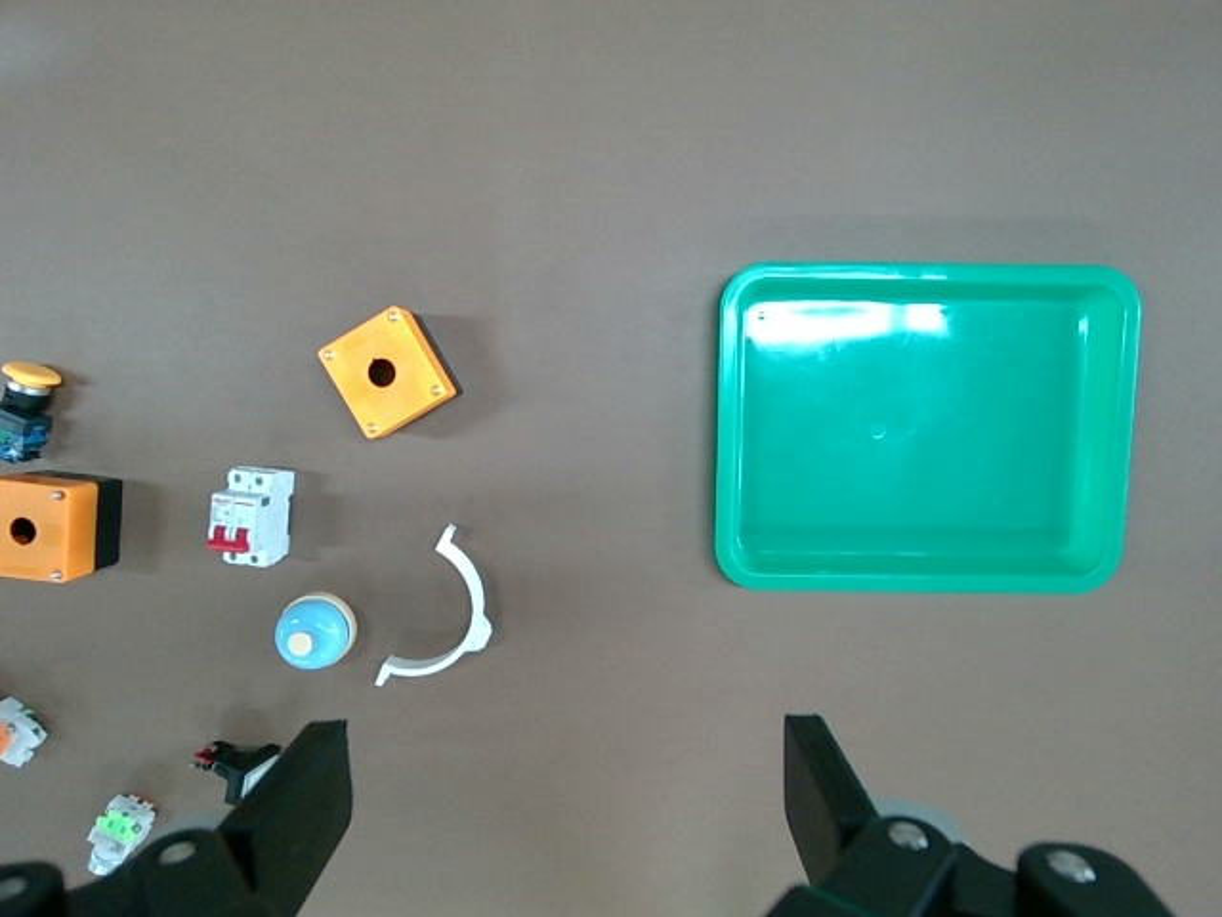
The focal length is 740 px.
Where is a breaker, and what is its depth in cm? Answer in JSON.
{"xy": [249, 524], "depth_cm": 57.2}
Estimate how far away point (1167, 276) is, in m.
0.602
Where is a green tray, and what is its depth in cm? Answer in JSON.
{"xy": [927, 419], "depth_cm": 61.9}
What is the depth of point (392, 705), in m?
0.653
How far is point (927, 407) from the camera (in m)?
0.618
